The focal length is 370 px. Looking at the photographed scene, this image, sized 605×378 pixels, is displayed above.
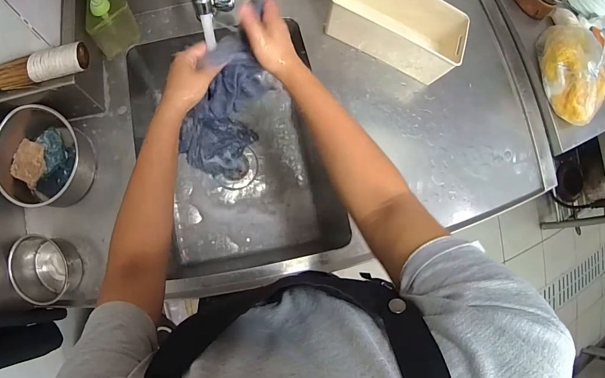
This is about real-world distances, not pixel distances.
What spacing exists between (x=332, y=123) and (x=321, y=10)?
401 mm

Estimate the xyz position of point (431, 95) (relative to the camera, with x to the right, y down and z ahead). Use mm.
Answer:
(277, -181, 715)

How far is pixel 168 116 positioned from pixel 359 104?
37.5cm

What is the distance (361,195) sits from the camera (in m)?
0.409

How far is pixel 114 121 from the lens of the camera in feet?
1.995

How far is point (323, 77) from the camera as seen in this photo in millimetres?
672

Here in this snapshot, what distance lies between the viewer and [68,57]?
1.363 ft

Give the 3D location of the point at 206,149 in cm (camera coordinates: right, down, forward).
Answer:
(-23.4, -9.5, 86.7)

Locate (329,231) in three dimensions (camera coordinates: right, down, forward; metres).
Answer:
(0.060, 0.094, 0.795)

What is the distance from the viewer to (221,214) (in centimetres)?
86.6

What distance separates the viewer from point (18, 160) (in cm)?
51.9

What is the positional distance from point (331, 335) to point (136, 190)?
285 millimetres

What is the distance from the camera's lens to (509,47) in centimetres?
74.7

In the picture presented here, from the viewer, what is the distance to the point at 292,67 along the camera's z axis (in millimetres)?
451

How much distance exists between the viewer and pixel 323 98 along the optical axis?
1.443 ft
